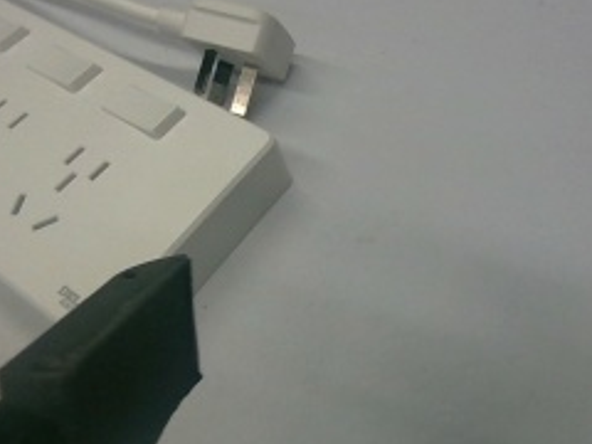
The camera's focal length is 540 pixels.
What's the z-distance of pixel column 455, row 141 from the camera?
approx. 7.8 inches

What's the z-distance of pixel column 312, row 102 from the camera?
approx. 8.8 inches

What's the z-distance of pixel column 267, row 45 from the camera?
approx. 8.1 inches

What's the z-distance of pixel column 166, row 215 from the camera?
approx. 6.8 inches

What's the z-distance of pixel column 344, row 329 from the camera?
approx. 6.6 inches

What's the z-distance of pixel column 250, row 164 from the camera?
approx. 7.0 inches

